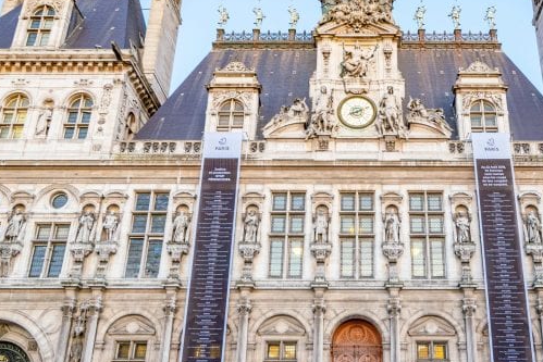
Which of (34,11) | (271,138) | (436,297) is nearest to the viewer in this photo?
(436,297)

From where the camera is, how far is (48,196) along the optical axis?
28.3 metres

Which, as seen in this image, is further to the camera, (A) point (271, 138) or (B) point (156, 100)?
(B) point (156, 100)

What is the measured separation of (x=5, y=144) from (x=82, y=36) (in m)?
7.59

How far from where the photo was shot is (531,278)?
77.2ft

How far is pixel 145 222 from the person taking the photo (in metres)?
27.3

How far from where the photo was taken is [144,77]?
32.7 metres

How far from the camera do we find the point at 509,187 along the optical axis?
24.9 metres

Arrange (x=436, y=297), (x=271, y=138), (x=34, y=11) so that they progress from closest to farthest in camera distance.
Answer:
(x=436, y=297) → (x=271, y=138) → (x=34, y=11)

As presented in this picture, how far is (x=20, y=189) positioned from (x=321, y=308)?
14.6 metres

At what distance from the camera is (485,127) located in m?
27.0

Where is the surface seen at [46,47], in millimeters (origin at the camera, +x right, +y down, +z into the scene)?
(-11146, -6775, 31967)

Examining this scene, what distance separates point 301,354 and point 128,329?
710 cm

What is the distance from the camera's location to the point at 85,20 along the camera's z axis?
3543 cm

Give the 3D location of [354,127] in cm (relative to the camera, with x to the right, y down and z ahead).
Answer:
(391, -250, 2770)

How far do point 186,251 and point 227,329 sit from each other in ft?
12.4

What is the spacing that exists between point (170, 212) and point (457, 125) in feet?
45.5

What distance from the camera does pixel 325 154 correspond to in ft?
88.7

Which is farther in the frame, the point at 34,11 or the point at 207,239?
the point at 34,11

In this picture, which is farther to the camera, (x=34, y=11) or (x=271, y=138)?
(x=34, y=11)

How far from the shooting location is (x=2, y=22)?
114 feet

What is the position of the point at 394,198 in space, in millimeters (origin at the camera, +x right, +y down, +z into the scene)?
(5447, 768, 25920)

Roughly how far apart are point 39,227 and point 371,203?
570 inches
